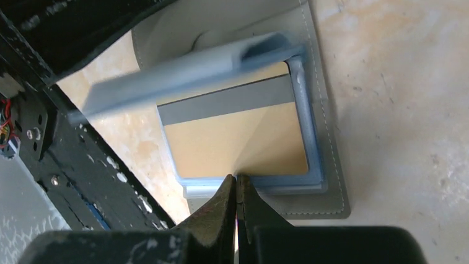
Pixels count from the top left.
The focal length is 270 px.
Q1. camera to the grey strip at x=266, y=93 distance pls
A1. It's about 13.1cm away.

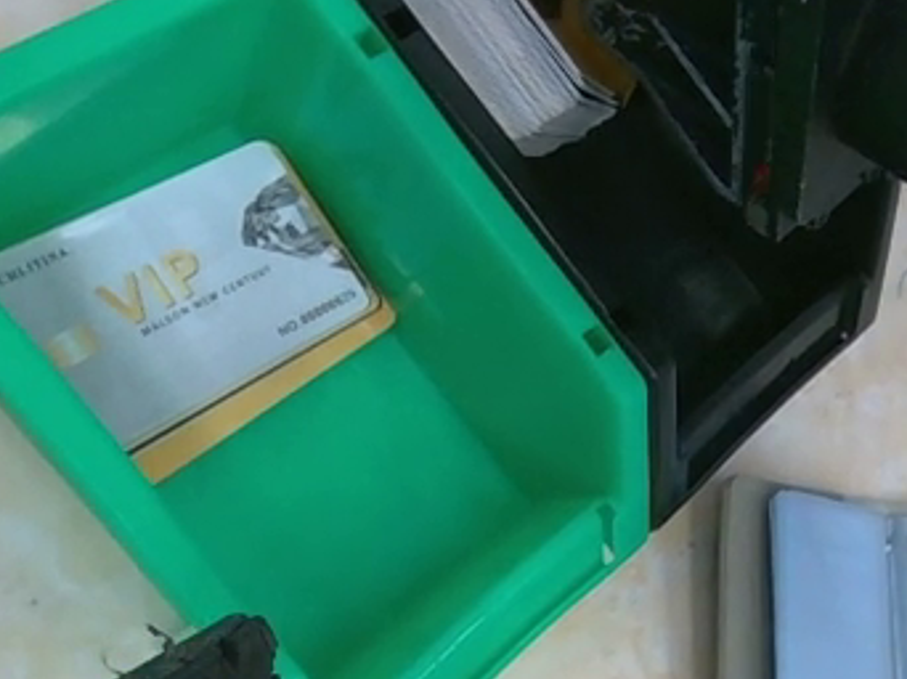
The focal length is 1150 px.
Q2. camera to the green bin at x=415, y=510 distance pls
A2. It's about 33.2cm away.

